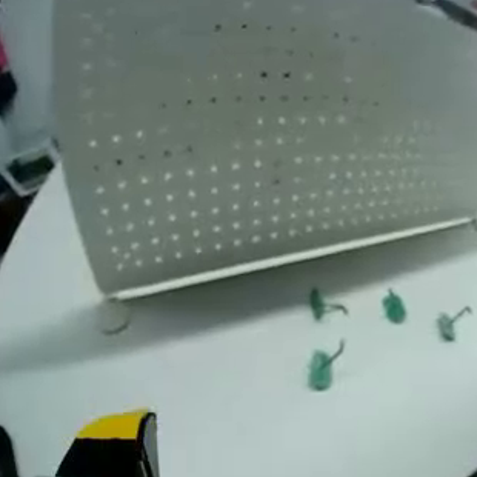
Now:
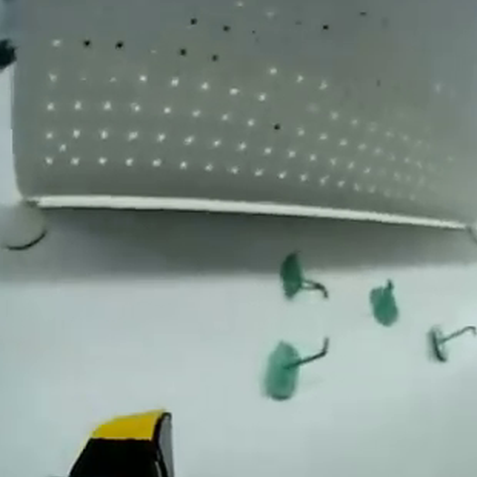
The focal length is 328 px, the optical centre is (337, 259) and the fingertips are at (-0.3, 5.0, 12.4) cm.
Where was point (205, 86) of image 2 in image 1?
[214, 169]
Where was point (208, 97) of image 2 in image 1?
[219, 176]
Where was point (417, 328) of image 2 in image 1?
[427, 318]
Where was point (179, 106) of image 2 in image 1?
[200, 188]
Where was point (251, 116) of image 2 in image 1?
[256, 179]
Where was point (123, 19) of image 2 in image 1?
[136, 122]
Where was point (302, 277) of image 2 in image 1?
[324, 303]
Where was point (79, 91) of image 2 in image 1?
[124, 198]
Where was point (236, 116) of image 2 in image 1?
[244, 183]
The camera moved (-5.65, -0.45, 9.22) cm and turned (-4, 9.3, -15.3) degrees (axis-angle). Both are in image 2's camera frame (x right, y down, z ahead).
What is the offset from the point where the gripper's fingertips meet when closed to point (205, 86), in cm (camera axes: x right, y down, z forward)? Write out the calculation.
Same point in image 1: (214, 169)
Lens distortion: too large to triangulate
Depth by eye: about 21.9 cm
Right of the camera: about -10.5 cm
Down from the camera: about -13.7 cm
Offset = (right, down, depth) - fingertips = (-10.5, -13.7, 21.9) - (-0.3, 5.0, 12.4) = (-10.2, -18.7, 9.5) cm
If I closed now, would that point be between the fingertips? no
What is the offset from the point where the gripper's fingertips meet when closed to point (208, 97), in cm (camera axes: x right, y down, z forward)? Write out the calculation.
Same point in image 1: (219, 176)
Lens distortion: too large to triangulate
Depth by eye: about 22.7 cm
Right of the camera: about -10.4 cm
Down from the camera: about -13.1 cm
Offset = (right, down, depth) - fingertips = (-10.4, -13.1, 22.7) - (-0.3, 5.0, 12.4) = (-10.1, -18.1, 10.3) cm
If I closed now, would that point be between the fingertips? no
